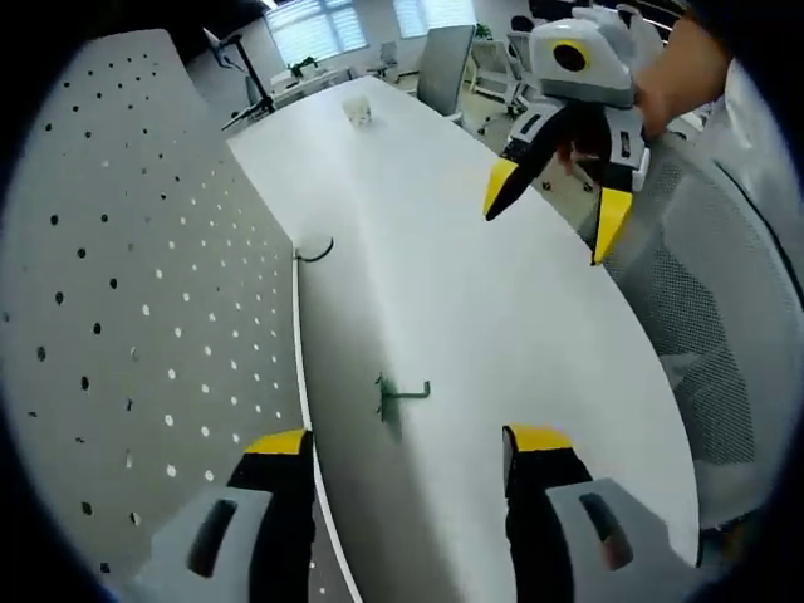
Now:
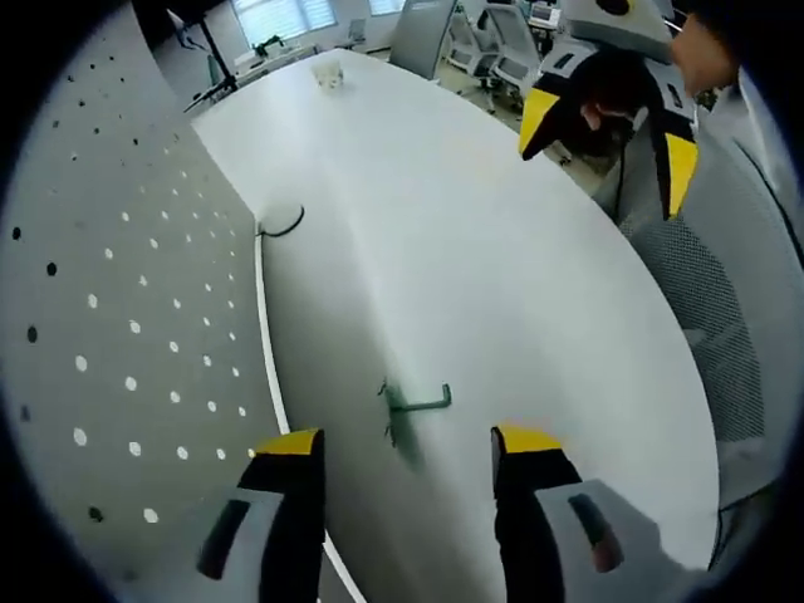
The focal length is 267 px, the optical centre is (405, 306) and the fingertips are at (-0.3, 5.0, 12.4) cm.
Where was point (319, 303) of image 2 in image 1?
[342, 317]
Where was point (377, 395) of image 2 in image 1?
[374, 383]
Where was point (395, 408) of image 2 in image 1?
[386, 394]
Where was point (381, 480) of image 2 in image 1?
[370, 449]
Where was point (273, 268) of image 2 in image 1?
[306, 288]
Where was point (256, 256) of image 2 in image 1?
[293, 277]
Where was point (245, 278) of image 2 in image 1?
[284, 294]
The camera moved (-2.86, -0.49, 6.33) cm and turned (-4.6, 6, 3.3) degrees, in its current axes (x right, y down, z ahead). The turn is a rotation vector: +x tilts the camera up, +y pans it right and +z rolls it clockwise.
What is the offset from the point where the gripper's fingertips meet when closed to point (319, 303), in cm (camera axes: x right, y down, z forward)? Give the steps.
In image 1: (342, 317)
Lens distortion: small
With the camera's turn undone = (342, 317) rotated by (4.6, -6, -3.3) degrees = (312, 300)
Parallax in x = 312 - 319 = -7 px, too small to triangulate
Depth: about 20.9 cm
Right of the camera: about -7.0 cm
Down from the camera: about -0.2 cm
Offset = (right, down, depth) - fingertips = (-7.0, -0.2, 20.9) - (-0.3, 5.0, 12.4) = (-6.7, -5.2, 8.5) cm
If I closed now, would that point be between the fingertips? no
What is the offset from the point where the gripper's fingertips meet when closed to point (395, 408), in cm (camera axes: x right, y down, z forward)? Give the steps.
In image 1: (386, 394)
Lens distortion: small
With the camera's turn undone = (386, 394) rotated by (4.6, -6, -3.3) degrees = (363, 373)
Parallax in y = 373 - 408 = -35 px
Pixels from centre = 373 - 306 = 67 px
Depth = (focal length * move down - pixels from centre * move ahead) / parallax = (267 * (-0.49) - 67 * 6.33) / (-35) = (-130.83 - 424.11) / (-35) = -554.94 / (-35) = 15.9 cm
Right of the camera: about -0.6 cm
Down from the camera: about 6.4 cm
Offset = (right, down, depth) - fingertips = (-0.6, 6.4, 15.9) - (-0.3, 5.0, 12.4) = (-0.3, 1.4, 3.5) cm
If I closed now, would that point be between the fingertips? no
